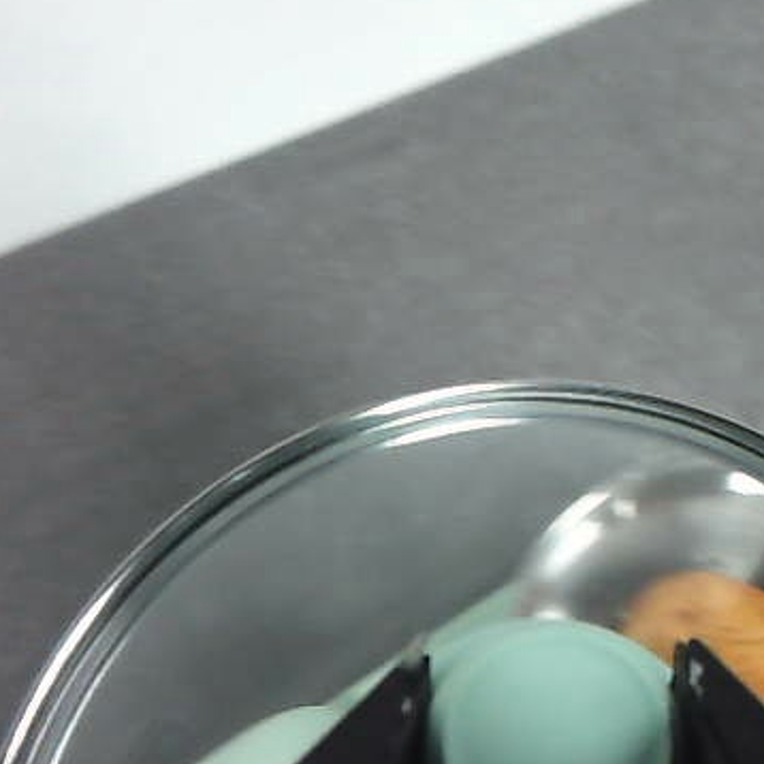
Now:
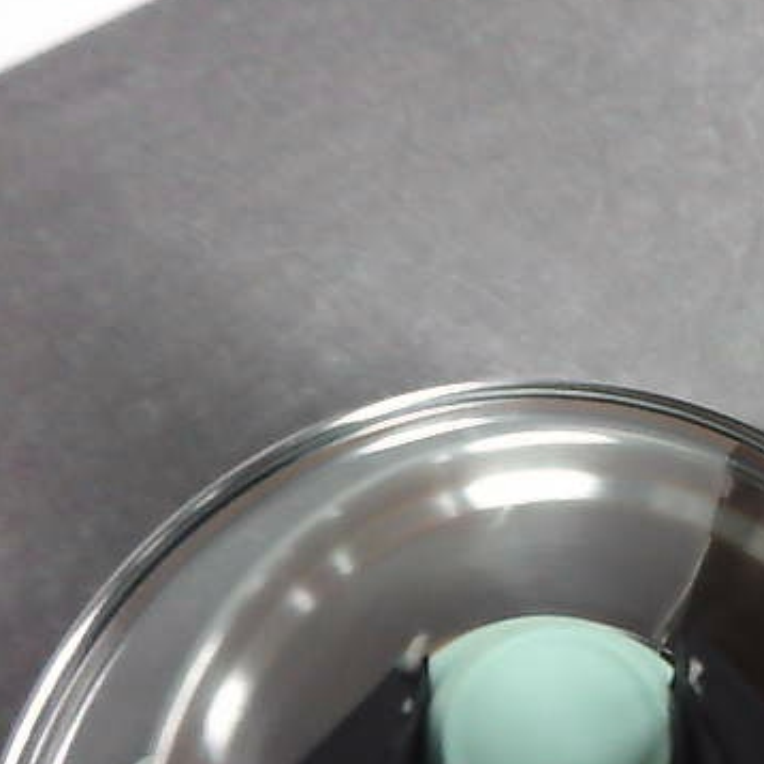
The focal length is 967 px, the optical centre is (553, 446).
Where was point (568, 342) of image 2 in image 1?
[727, 390]
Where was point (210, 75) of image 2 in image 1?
[465, 153]
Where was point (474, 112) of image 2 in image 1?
[666, 201]
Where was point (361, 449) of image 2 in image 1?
moved
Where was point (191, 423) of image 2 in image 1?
hidden
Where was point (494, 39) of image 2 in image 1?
[685, 144]
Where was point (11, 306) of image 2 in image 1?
[315, 314]
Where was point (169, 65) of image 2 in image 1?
[435, 142]
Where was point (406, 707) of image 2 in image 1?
on the gripper
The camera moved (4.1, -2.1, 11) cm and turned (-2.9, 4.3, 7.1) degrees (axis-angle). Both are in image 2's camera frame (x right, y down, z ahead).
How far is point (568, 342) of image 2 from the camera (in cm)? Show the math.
In image 1: (727, 390)
Lens distortion: small
Corrected for the turn = (727, 390) rotated by (2.9, -4.3, -7.1) degrees = (643, 325)
Disparity in x = 643 - 568 = 75 px
Pixels from centre = 643 - 553 = 90 px
Depth = (focal length × move right - pixels from centre × move ahead) / disparity = (967 × 4.1 - 90 × 11) / 75 = (3964.7 - 990) / 75 = 2974.7 / 75 = 39.7 cm
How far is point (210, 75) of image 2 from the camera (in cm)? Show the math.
In image 1: (465, 153)
Lens distortion: small
Corrected for the turn = (465, 153) rotated by (2.9, -4.3, -7.1) degrees = (349, 113)
Disparity in x = 349 - 210 = 139 px
Pixels from centre = 349 - 553 = -204 px
Depth = (focal length × move right - pixels from centre × move ahead) / disparity = (967 × 4.1 - (-204) × 11) / 139 = (3964.7 - (-2244)) / 139 = 6208.7 / 139 = 44.7 cm
